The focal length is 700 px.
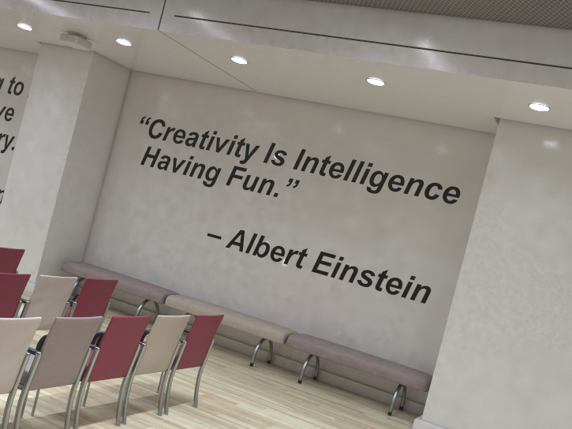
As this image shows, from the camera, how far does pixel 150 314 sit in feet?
33.0

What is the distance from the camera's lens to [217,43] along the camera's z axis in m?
7.56

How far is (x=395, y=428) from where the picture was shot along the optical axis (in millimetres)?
7352

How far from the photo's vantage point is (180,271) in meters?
10.00

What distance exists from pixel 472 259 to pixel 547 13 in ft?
9.09

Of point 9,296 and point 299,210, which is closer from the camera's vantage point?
point 9,296

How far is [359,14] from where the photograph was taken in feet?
21.9

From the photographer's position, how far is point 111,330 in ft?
16.3

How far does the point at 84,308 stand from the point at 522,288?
4402 millimetres

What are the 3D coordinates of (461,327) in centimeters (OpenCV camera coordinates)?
(189, 122, 741)

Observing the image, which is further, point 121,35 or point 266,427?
point 121,35

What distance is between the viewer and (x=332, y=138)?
9.26 metres

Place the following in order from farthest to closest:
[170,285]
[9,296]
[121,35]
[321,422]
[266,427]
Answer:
[170,285] > [121,35] > [321,422] > [266,427] > [9,296]

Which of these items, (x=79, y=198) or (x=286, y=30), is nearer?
(x=286, y=30)

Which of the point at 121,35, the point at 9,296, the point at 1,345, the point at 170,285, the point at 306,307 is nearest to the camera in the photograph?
the point at 1,345

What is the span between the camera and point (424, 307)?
27.8ft

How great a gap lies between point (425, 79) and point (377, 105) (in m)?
1.81

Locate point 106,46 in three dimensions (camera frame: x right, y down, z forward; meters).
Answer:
(-2.35, -2.20, 9.37)

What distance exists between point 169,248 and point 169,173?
1.10m

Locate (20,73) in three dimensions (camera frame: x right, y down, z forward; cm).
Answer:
(-435, -230, 1176)

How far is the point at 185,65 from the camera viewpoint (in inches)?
365

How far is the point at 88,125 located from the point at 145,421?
226 inches

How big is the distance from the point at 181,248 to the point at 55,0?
11.9 feet
